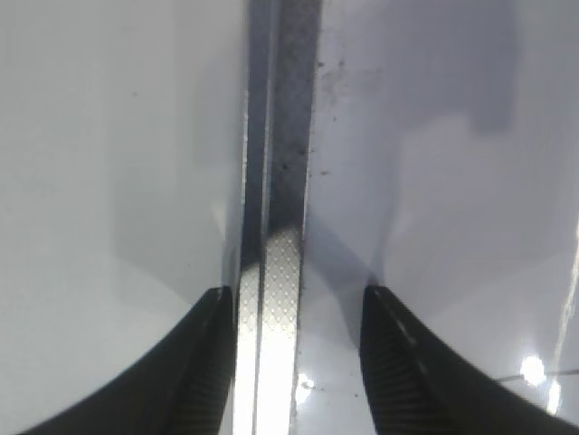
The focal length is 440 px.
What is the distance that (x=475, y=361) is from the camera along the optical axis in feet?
0.43

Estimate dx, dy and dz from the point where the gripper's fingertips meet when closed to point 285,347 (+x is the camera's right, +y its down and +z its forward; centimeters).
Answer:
(-0.3, 0.8, 0.3)

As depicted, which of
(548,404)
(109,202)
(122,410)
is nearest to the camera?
(122,410)

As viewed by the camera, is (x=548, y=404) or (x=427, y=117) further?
(x=548, y=404)

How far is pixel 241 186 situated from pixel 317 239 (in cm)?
2.4

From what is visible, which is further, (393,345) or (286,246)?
(286,246)

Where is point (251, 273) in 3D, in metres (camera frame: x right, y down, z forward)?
(-0.010, 0.018, 0.115)

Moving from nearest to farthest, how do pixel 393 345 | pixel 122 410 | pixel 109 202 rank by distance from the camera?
1. pixel 122 410
2. pixel 393 345
3. pixel 109 202

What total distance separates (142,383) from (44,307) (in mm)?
57

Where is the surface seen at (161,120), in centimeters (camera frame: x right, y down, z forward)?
(-3.0, -1.9, 10.6)

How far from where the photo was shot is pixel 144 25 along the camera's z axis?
0.328ft

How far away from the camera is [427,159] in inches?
4.41

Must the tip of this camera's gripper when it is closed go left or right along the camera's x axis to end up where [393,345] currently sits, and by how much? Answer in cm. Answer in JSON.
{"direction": "right", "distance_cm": 1.9}

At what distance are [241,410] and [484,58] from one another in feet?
0.37

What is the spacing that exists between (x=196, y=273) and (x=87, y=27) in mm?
63

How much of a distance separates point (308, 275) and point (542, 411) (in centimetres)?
6.2

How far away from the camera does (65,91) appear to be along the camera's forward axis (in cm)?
10.2

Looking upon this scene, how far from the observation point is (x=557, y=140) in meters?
0.12

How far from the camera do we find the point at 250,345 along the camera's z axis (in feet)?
0.40

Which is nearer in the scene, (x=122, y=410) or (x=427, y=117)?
(x=122, y=410)

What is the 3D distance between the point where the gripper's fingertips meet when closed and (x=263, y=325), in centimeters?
0.9

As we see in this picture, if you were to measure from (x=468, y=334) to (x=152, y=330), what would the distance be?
8.9cm

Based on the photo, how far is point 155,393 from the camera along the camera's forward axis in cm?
7.1

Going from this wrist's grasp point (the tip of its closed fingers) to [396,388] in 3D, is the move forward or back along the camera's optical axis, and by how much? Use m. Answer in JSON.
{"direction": "back", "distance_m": 0.032}

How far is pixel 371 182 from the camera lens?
11.2 centimetres

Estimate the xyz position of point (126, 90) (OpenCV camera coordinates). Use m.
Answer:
(-0.038, -0.026, 0.103)

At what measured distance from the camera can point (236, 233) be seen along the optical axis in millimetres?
115
